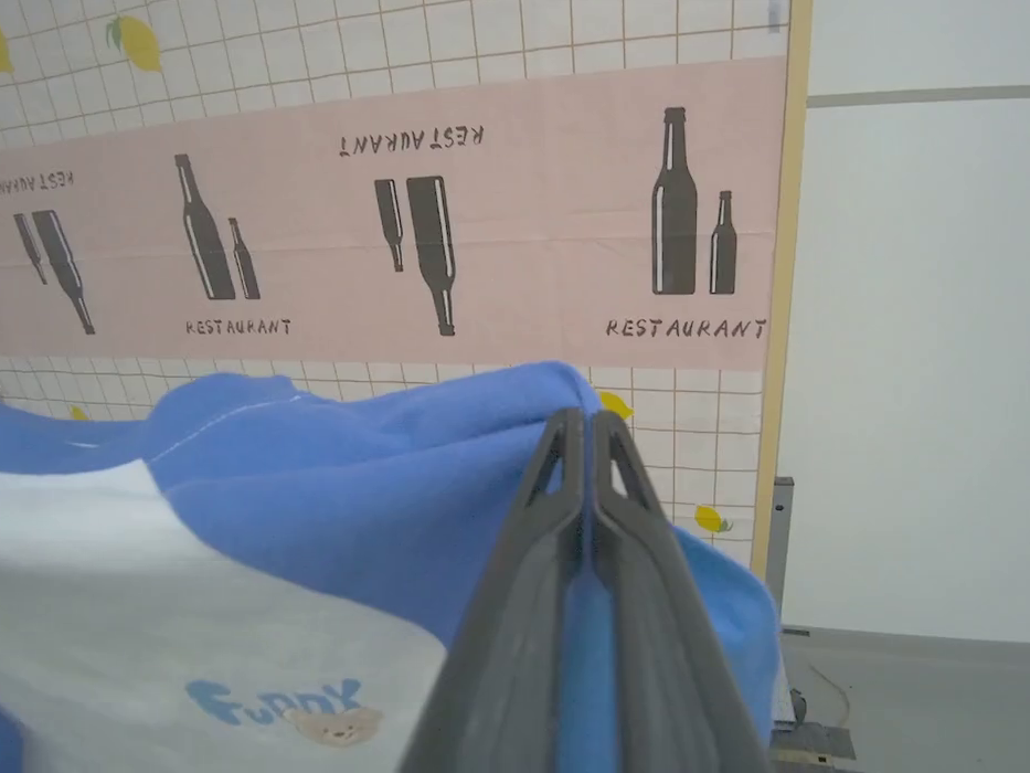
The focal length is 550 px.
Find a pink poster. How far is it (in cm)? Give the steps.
Location: (515, 222)
Endpoints: (348, 101), (348, 359)
Size in pixels = 359 - 101 = 258 px
True size ≈ 31.4 cm
Depth = focal length · true size / size in pixels = 550 · 31.4 / 258 = 66.9 cm
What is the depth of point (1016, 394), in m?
0.728
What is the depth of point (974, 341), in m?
0.718
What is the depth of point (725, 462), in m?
0.661
